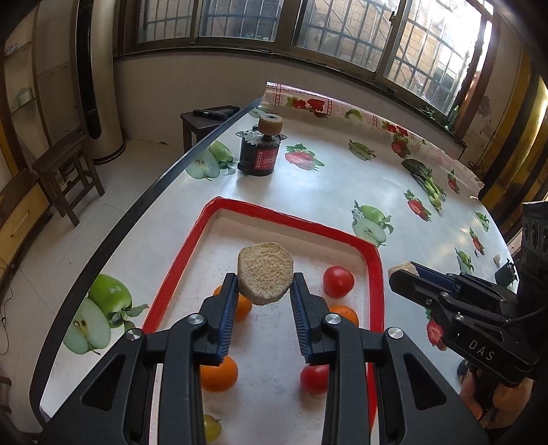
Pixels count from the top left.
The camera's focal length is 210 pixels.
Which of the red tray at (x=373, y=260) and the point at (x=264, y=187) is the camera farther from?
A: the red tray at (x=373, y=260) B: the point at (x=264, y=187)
B
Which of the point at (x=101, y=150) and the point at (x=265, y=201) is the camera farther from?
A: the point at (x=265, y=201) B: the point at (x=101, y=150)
B
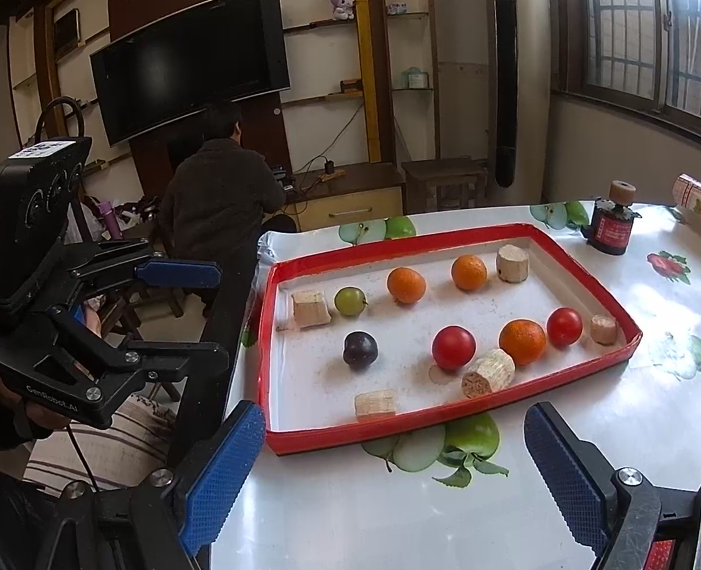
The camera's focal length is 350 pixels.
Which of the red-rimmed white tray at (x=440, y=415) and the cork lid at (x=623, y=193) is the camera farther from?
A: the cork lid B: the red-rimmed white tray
A
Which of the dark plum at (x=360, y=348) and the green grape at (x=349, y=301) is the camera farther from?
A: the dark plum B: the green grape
B
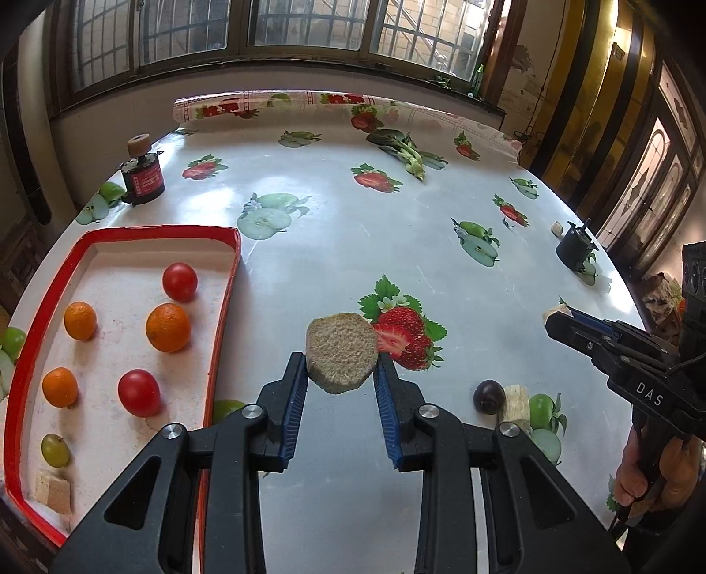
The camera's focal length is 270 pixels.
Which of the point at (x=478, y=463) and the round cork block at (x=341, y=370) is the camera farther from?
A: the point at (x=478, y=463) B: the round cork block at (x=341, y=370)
B
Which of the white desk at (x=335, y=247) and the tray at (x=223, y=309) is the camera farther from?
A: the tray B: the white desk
B
